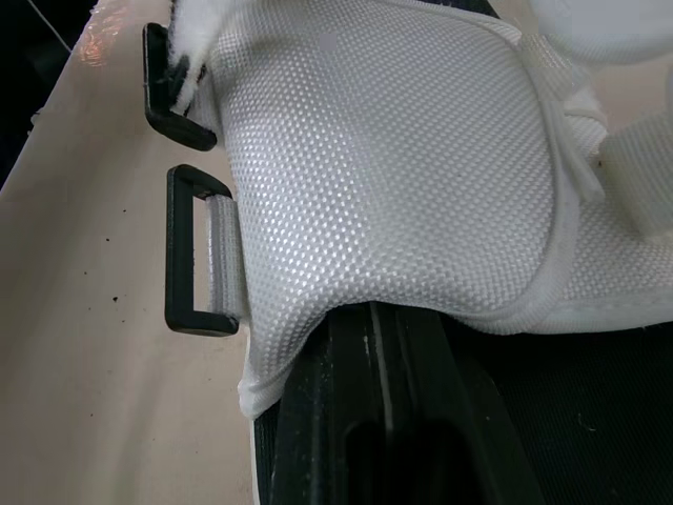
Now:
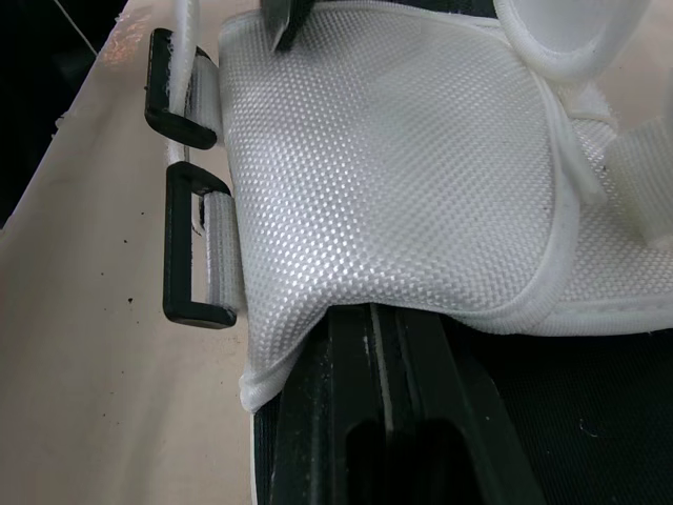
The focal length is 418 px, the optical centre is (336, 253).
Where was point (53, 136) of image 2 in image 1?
[29, 133]
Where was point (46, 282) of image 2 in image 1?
[26, 282]
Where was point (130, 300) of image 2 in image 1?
[115, 299]
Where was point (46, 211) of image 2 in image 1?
[24, 210]
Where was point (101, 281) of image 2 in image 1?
[84, 280]
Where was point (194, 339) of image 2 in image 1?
[181, 336]
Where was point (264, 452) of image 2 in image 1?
on the gripper
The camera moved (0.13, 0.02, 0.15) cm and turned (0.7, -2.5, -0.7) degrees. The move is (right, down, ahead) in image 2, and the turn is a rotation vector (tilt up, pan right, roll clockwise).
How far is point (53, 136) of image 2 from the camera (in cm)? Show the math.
In image 1: (29, 133)
Lens distortion: small
Without the rotation = (29, 133) rotated by (-0.7, 2.5, 0.7) degrees = (59, 139)
Parallax in x = 59 - 53 = 6 px, too small to triangulate
Depth by eye ≈ 21.6 cm
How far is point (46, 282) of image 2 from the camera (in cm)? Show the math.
In image 1: (26, 282)
Lens distortion: small
Without the rotation = (26, 282) rotated by (-0.7, 2.5, 0.7) degrees = (53, 283)
Parallax in x = 53 - 46 = 7 px, too small to triangulate
Depth by eye ≈ 15.0 cm
